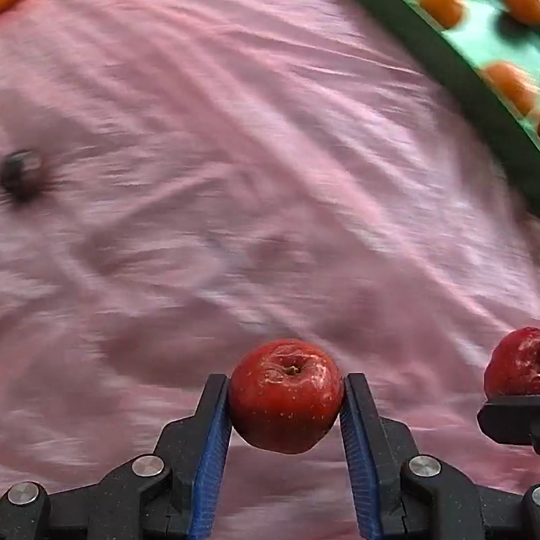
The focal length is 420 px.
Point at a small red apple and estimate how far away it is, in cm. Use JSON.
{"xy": [286, 392], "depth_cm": 9.9}
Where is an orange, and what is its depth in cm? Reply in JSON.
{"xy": [441, 3], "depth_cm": 24.1}
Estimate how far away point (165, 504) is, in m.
0.070
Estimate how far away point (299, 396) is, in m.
0.100
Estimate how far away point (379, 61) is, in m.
0.234
